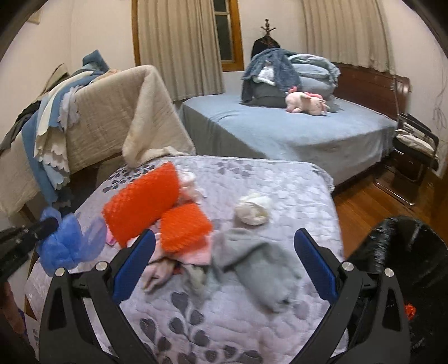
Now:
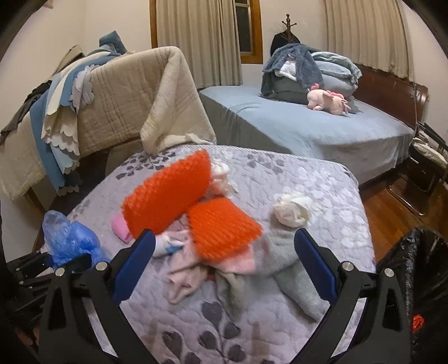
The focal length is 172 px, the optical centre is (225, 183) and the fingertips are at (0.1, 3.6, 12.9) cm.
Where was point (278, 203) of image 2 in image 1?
[238, 204]
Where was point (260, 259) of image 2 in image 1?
[218, 253]
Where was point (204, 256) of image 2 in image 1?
[166, 250]
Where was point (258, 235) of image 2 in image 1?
[210, 231]
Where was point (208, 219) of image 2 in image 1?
[173, 221]
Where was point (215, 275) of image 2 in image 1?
[180, 268]
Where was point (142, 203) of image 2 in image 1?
[119, 210]
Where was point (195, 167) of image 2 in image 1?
[163, 177]
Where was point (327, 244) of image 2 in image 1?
[289, 240]
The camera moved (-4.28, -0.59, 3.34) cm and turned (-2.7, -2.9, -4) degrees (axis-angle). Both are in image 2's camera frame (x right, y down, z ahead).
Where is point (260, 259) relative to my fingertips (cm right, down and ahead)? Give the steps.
Match in image 1: (218, 253)
Lens distortion: too large to triangulate
Depth: about 16.6 cm
Right of the camera: about 3.7 cm
Down from the camera: about 8.0 cm
Offset = (right, down, depth) - fingertips = (3.7, 8.0, 16.6) - (0.1, 3.6, 12.9) = (3.6, 4.4, 3.7) cm
Would the fingertips close on that exact spot? no
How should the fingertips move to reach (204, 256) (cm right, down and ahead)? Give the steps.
Match in image 1: (166, 250)
Lens distortion: too large to triangulate
Depth: about 14.5 cm
Right of the camera: about -1.9 cm
Down from the camera: about 6.6 cm
Offset = (right, down, depth) - fingertips = (-1.9, 6.6, 14.5) - (0.1, 3.6, 12.9) = (-2.0, 3.0, 1.6) cm
Would the fingertips close on that exact spot? no
